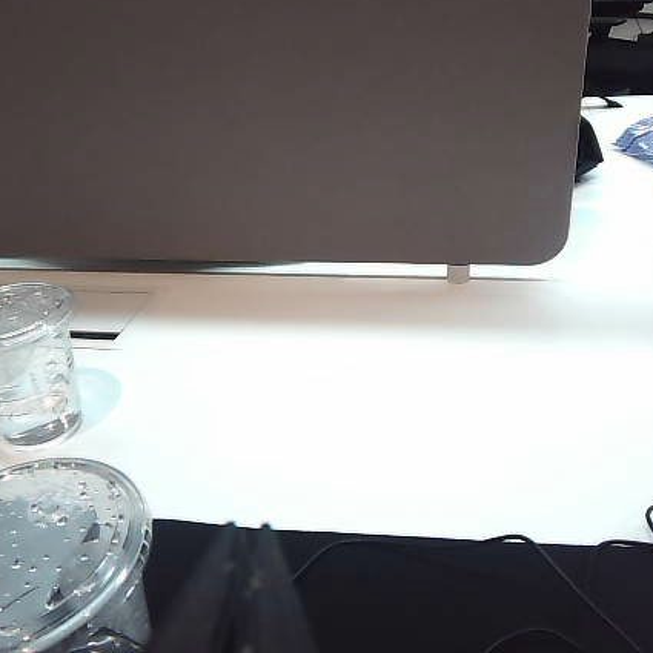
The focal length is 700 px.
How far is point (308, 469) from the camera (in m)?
0.498
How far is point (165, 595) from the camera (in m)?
0.407
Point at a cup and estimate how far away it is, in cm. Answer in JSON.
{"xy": [8, 331], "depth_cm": 49.4}
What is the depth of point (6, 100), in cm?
71.7
